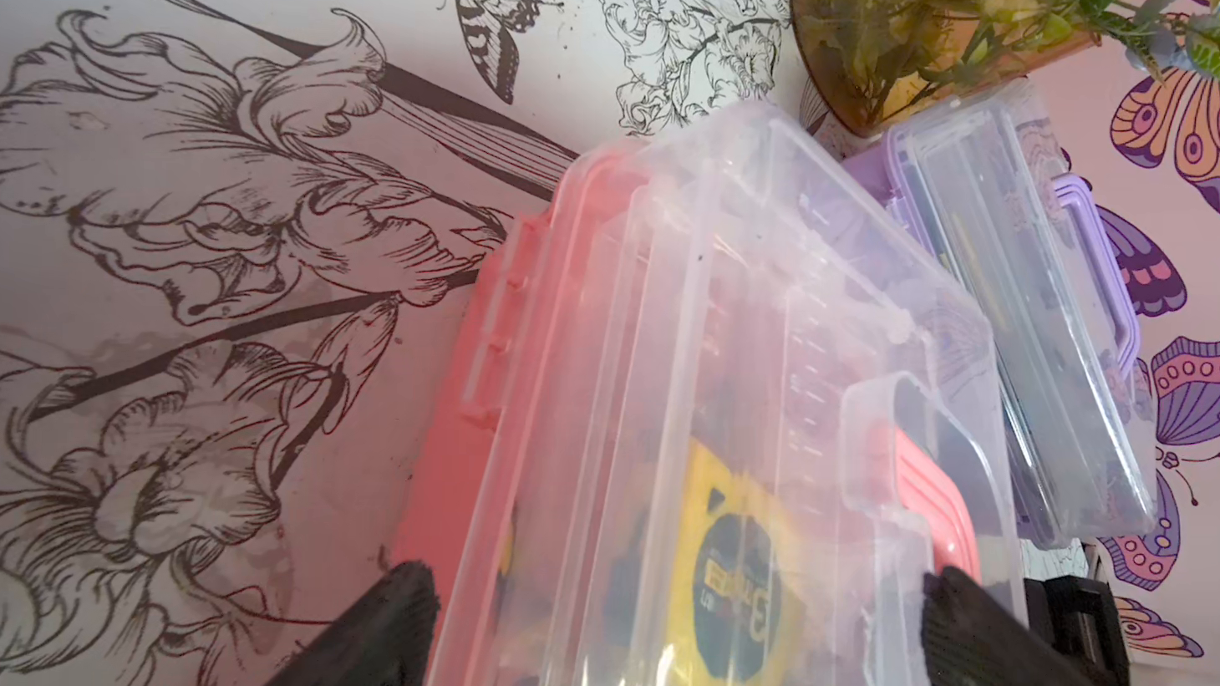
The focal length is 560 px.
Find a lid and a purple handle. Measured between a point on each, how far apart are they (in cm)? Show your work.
Lid: pixel (1024, 248), depth: about 31.7 cm
Purple handle: pixel (1074, 195), depth: about 36.1 cm
Difference in the image plane: about 6.8 cm
Depth difference = 36.1 - 31.7 = 4.4 cm
Total distance = sqrt(difference in the image plane^2 + depth difference^2) = sqrt(6.8^2 + 4.4^2) = 8.1 cm
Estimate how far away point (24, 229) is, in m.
0.13
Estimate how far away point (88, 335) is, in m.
0.13
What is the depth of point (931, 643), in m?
0.09
